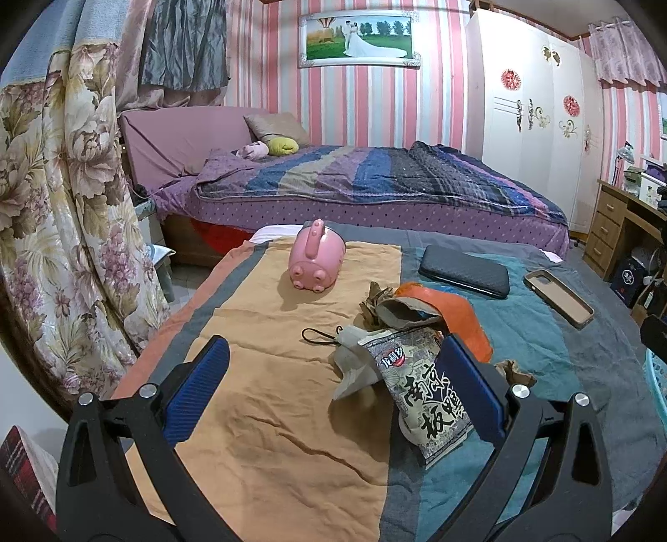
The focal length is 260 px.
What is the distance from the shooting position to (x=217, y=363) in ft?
0.302

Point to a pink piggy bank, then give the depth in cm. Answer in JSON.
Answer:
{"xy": [317, 260], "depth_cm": 32.9}

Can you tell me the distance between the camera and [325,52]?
6.864 feet

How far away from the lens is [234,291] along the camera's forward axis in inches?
13.49

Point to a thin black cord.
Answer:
(317, 335)

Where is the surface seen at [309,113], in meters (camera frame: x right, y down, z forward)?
(-0.259, -1.687, 2.505)

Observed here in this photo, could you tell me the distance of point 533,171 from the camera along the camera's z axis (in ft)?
5.603

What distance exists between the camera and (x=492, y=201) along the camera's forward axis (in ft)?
2.704

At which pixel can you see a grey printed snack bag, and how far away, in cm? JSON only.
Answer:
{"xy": [421, 396], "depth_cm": 16.5}

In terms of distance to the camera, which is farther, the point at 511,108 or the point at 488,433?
the point at 511,108

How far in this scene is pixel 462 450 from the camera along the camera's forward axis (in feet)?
0.496

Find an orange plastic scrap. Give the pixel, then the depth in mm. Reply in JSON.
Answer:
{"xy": [458, 317], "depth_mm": 226}

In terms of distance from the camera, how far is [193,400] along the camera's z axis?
0.230 feet

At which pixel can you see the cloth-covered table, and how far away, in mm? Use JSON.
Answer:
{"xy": [292, 437], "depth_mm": 170}

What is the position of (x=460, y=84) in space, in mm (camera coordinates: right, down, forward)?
(1343, -1911, 1964)

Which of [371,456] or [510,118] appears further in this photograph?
[510,118]

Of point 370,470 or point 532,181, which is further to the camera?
point 532,181

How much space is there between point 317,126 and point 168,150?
69.46 inches

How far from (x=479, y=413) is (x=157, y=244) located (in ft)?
4.897

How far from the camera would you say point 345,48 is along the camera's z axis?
2.027 metres

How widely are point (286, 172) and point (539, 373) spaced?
111.7cm

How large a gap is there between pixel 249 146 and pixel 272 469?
1.774 metres
